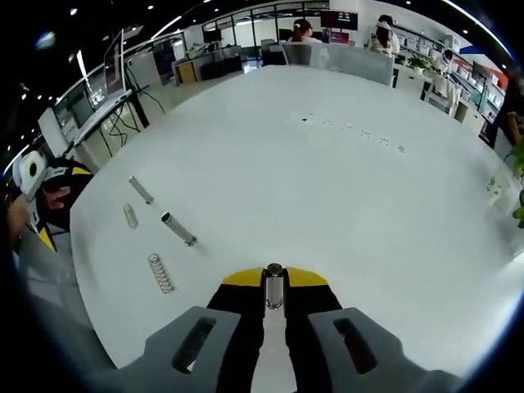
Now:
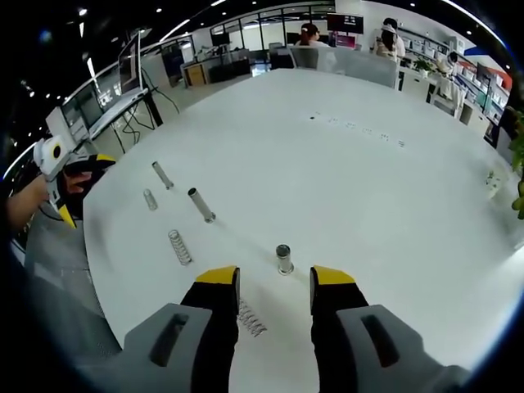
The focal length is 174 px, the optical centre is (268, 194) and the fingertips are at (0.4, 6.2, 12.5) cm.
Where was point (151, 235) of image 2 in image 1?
[132, 257]
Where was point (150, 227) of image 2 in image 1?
[131, 247]
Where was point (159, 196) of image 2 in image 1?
[139, 212]
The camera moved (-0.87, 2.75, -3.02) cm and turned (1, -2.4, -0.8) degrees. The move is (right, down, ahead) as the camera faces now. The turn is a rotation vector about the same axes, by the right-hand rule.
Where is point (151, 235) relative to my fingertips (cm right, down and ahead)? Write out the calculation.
In image 1: (132, 257)
Lens distortion: too large to triangulate
Estimated depth ≈ 21.9 cm
Right of the camera ≈ -18.1 cm
Down from the camera ≈ 6.3 cm
Offset = (right, down, depth) - fingertips = (-18.1, 6.3, 21.9) - (0.4, 6.2, 12.5) = (-18.5, 0.1, 9.4) cm
Between the fingers? no
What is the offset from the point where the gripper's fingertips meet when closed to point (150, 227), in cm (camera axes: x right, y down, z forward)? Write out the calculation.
In image 1: (131, 247)
Lens distortion: too large to triangulate
Estimated depth ≈ 23.0 cm
Right of the camera ≈ -19.0 cm
Down from the camera ≈ 5.3 cm
Offset = (right, down, depth) - fingertips = (-19.0, 5.3, 23.0) - (0.4, 6.2, 12.5) = (-19.4, -0.9, 10.5) cm
Between the fingers? no
